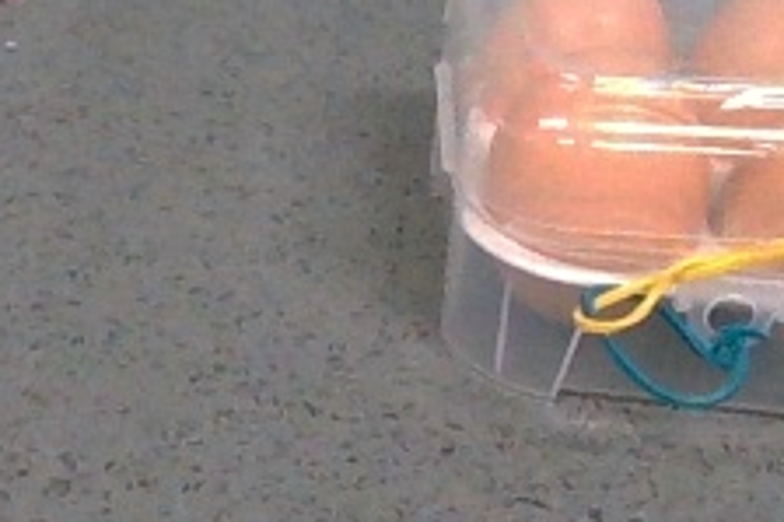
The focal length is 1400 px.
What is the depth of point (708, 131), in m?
0.26
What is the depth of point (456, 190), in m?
0.28
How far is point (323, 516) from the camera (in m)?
0.24
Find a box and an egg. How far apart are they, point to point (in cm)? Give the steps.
Box: at (722, 162), depth ≈ 25.8 cm
Egg: at (596, 180), depth ≈ 25.3 cm
Offset in the image plane ≈ 2.5 cm
Depth offset = 25.8 - 25.3 = 0.5 cm
Distance = √(offset in the image plane² + depth offset²) = √(2.5² + 0.5²) = 2.5 cm
